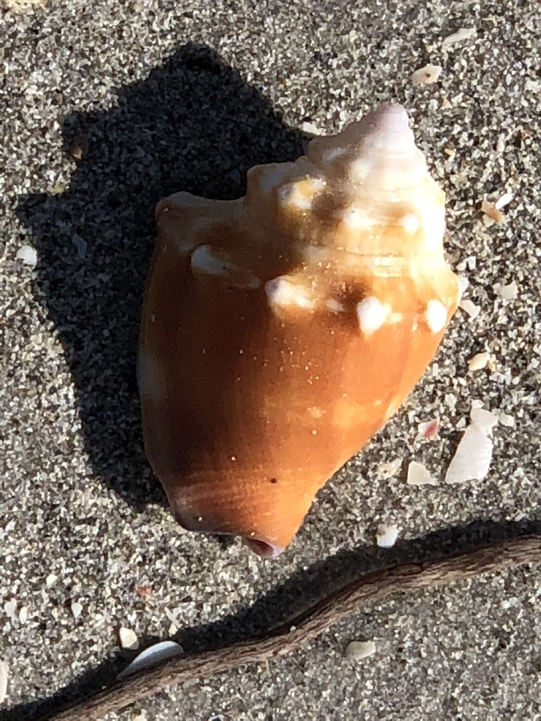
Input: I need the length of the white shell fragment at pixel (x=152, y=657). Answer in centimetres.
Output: 1.1 cm, roughly.
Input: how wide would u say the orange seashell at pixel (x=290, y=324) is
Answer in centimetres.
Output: Probably around 4.2 cm.
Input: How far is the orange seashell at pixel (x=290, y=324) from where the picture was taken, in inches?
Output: The camera is 7.5 in from the orange seashell at pixel (x=290, y=324).
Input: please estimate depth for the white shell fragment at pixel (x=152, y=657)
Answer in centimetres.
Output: The depth is 21.5 cm.
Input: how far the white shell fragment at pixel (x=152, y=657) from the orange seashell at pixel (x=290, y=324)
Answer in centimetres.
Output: 6.2 cm
